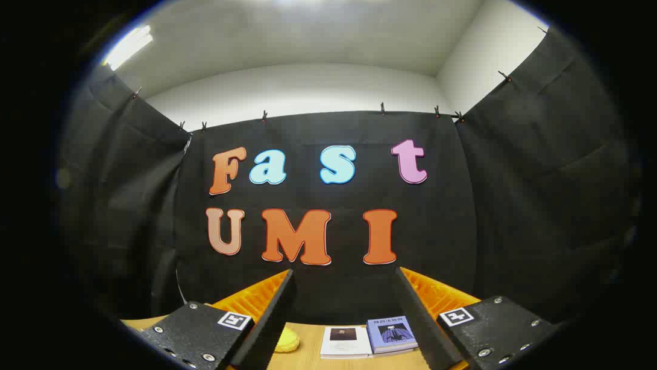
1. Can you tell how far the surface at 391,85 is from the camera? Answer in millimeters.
1994
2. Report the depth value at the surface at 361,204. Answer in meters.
0.976
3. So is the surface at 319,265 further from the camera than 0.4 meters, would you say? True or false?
true
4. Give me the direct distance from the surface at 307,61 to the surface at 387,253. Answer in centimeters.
263.5
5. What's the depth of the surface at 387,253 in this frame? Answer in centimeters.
86.8
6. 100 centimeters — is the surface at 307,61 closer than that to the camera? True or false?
false
